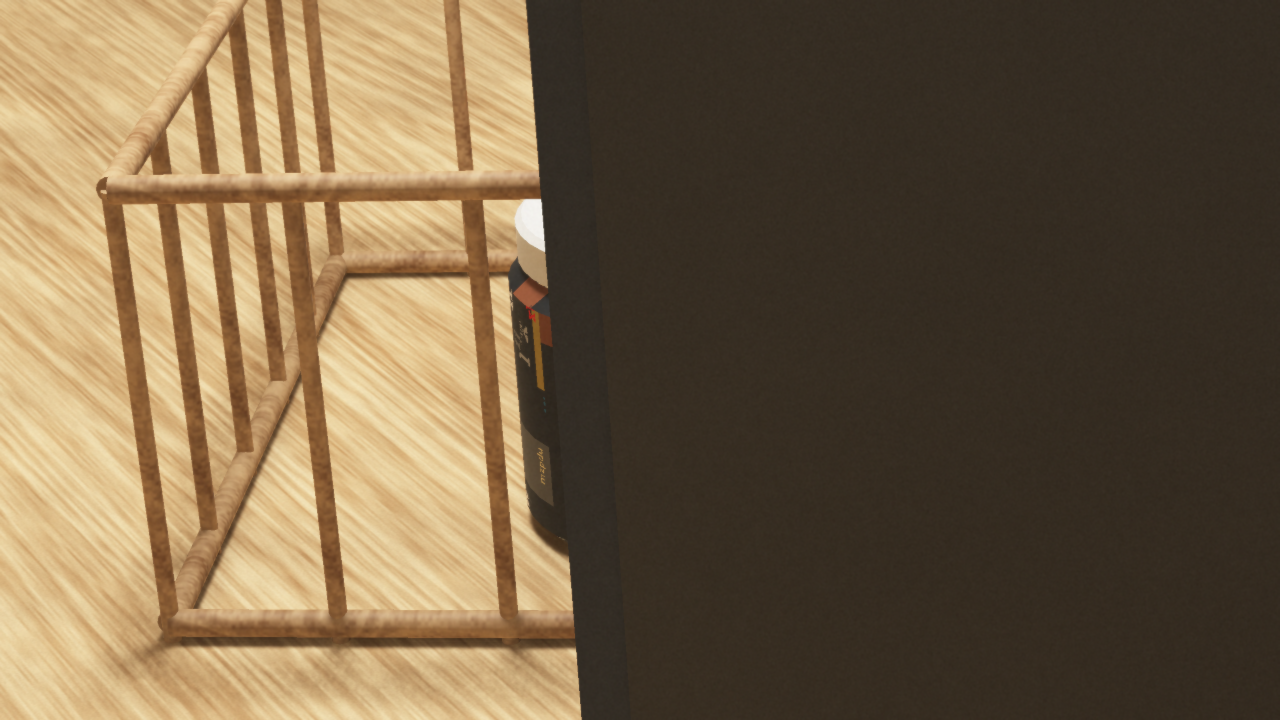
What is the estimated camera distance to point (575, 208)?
0.515 metres

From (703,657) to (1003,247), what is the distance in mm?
94

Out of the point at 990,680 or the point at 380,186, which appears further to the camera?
the point at 380,186

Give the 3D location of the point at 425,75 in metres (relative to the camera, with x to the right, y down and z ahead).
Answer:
(-0.087, -0.116, 1.318)

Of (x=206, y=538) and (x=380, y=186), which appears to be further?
(x=206, y=538)

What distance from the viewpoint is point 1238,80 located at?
0.480m

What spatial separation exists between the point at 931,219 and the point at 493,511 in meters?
0.400

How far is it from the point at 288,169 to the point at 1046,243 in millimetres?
598

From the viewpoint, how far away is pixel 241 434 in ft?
3.277

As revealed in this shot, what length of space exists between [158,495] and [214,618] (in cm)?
4.1

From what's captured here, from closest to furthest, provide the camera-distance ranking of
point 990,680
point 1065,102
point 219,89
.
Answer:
point 1065,102 → point 990,680 → point 219,89

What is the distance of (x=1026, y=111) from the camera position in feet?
1.606

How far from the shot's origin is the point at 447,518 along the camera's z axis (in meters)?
0.974

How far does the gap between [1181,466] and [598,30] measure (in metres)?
0.114

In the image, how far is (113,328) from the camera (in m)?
1.112

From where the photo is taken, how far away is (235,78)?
1.002 meters

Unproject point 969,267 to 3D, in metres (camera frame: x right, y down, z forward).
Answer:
(0.051, -0.014, 0.503)

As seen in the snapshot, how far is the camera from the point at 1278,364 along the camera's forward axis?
498 mm

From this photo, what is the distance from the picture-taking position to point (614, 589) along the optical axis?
0.545 meters

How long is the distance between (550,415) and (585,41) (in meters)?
0.433

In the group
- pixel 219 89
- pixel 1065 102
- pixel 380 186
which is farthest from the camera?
pixel 219 89

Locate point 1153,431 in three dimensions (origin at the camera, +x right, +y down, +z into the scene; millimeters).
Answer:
(81, 11, 508)

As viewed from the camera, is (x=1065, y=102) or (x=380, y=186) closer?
(x=1065, y=102)
